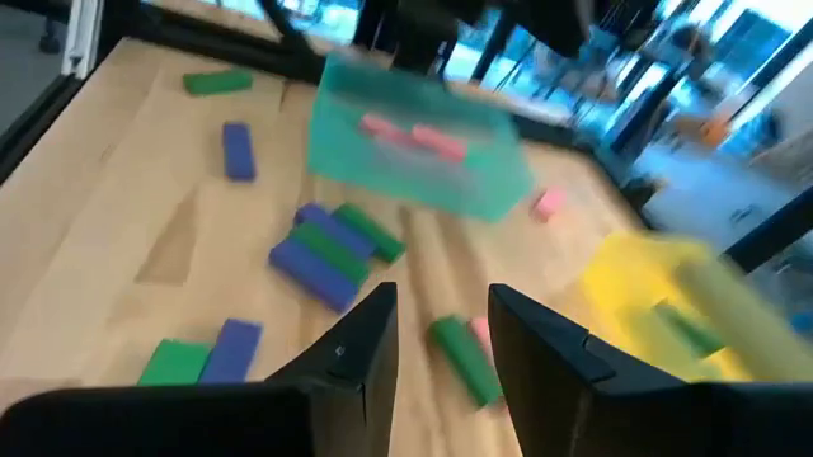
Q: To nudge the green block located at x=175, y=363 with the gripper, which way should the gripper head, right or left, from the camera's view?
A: Left
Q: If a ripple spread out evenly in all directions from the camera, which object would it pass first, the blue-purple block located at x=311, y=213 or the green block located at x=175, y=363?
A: The green block
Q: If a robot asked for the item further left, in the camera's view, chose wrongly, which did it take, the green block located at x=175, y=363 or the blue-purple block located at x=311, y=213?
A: The blue-purple block
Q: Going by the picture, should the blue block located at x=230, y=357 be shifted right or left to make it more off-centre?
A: Left
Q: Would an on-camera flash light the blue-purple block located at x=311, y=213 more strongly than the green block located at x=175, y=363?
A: No
